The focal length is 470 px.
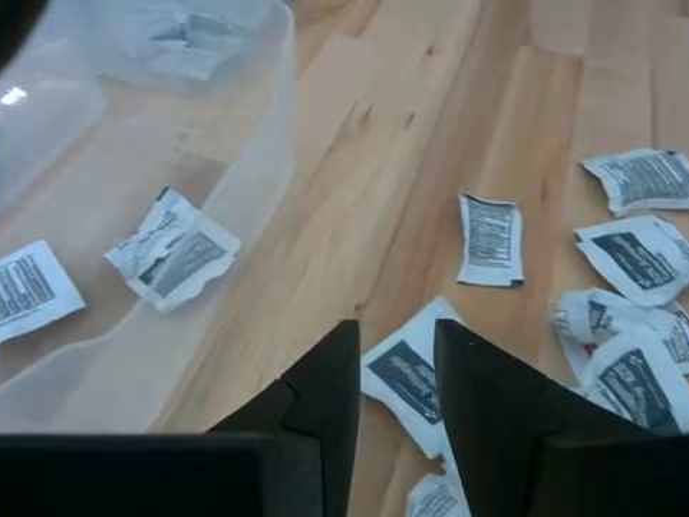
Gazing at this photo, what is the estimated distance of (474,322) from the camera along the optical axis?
19.6 centimetres

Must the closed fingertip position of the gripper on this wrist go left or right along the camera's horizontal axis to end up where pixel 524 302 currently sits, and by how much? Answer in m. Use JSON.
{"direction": "right", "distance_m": 0.066}

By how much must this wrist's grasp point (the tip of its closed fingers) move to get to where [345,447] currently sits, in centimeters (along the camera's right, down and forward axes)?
(-1.3, 1.1, -3.2)

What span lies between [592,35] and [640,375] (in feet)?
0.870

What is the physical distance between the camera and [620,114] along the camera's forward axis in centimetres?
27.4

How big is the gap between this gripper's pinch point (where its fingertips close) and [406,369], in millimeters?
75

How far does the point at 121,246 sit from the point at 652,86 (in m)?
0.324

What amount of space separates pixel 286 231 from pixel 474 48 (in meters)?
0.200

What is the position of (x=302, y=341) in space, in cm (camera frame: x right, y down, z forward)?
(-1.7, 3.4, 19.4)

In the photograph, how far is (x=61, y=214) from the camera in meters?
0.238

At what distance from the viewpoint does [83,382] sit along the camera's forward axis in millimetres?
185

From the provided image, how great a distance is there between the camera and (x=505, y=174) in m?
0.248

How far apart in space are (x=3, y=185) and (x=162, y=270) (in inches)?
4.63

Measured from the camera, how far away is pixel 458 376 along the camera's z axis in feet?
0.285

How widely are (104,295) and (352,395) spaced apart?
16.7cm

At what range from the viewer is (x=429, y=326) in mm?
191

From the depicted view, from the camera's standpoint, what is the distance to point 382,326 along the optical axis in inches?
7.73

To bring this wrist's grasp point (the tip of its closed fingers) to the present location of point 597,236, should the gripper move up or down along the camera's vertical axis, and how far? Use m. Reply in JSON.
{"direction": "up", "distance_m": 0.031}

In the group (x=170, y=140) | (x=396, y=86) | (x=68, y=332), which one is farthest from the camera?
(x=396, y=86)

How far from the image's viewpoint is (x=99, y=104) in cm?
29.1

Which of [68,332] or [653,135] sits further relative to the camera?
[653,135]

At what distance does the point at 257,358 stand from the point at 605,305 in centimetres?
14.3

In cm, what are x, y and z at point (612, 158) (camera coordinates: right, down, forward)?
(14.6, -5.4, 24.9)

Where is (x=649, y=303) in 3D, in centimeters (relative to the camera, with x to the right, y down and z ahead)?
(12.8, 1.9, 19.0)

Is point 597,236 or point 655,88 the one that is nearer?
point 597,236

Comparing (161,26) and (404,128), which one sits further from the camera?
(161,26)

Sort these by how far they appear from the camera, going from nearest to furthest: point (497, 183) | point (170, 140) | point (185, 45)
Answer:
point (497, 183) < point (170, 140) < point (185, 45)
